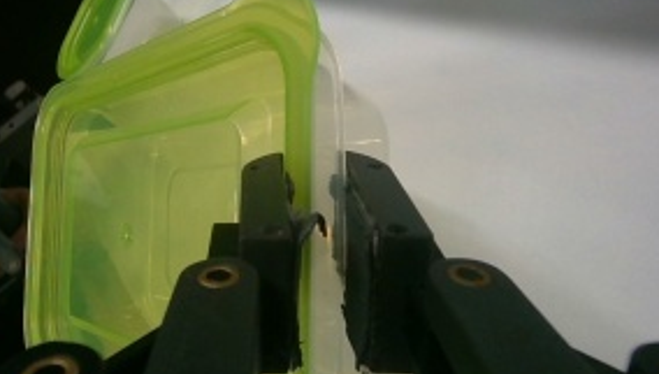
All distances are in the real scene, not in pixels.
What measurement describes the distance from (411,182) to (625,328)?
0.272 feet

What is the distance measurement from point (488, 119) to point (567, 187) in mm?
38

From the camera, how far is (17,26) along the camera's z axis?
98.5cm

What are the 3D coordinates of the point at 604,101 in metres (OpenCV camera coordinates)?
(0.083, -0.026, 0.164)

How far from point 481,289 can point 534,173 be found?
0.11m

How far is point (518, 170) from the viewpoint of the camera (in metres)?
0.17

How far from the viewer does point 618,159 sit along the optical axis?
157mm

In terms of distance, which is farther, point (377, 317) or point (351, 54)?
point (351, 54)

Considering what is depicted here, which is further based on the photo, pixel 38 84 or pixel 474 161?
pixel 38 84

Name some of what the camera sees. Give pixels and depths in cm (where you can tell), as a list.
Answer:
- square green container (161,203)
- round green lid (100,12): 34.9 cm

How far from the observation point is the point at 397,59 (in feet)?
0.74

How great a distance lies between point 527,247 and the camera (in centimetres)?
16.4

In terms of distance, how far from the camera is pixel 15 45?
3.271 feet

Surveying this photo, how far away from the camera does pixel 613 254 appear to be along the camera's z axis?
149 mm

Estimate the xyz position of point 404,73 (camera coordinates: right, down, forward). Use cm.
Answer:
(3.2, -4.9, 22.1)

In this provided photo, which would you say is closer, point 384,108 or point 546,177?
point 546,177

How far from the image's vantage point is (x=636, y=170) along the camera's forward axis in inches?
6.00

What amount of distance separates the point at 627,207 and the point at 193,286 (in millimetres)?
130
